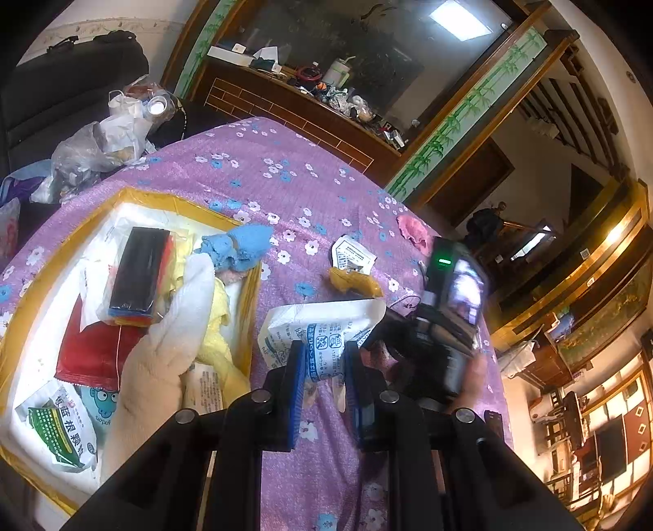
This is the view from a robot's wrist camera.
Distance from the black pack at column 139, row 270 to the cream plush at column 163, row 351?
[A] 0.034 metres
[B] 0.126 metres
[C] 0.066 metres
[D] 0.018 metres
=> [C]
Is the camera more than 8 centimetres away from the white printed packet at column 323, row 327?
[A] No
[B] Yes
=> [B]
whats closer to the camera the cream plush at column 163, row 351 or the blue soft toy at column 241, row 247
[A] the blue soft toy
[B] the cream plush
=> [B]
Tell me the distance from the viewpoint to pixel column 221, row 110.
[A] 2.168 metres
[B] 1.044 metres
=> [B]
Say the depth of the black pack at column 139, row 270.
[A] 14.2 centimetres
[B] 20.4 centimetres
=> [A]
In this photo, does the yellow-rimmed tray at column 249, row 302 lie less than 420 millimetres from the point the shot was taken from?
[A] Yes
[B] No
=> [A]
